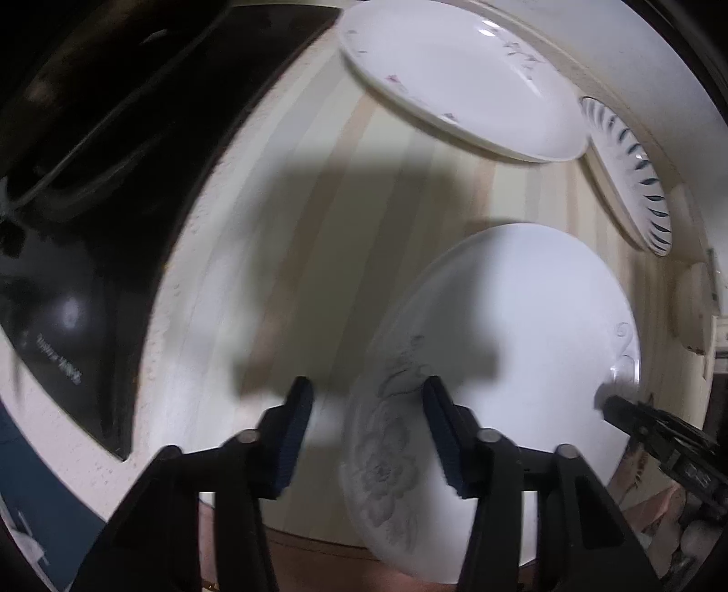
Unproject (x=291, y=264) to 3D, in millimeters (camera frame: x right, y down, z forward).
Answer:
(-36, -23, 137)

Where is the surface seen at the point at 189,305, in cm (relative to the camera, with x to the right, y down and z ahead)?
(-9.3, -0.2, 12.7)

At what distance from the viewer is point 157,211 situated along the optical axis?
123 mm

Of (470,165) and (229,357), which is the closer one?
(229,357)

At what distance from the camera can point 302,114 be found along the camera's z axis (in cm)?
14.4

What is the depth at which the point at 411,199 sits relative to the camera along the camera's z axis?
0.493ft

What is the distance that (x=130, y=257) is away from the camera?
11.8 centimetres

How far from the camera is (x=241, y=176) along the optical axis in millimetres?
136

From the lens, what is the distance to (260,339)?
5.19 inches

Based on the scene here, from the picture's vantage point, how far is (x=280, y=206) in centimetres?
13.8

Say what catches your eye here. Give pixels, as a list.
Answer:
- black induction hob (114, 160)
- blue-striped plate (633, 173)

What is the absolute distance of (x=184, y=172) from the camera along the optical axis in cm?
12.7

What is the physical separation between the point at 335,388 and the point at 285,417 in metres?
0.052

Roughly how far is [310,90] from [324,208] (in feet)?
0.323

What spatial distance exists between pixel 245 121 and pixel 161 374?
161 millimetres

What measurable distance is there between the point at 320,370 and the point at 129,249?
135 millimetres

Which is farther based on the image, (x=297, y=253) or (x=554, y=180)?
(x=554, y=180)
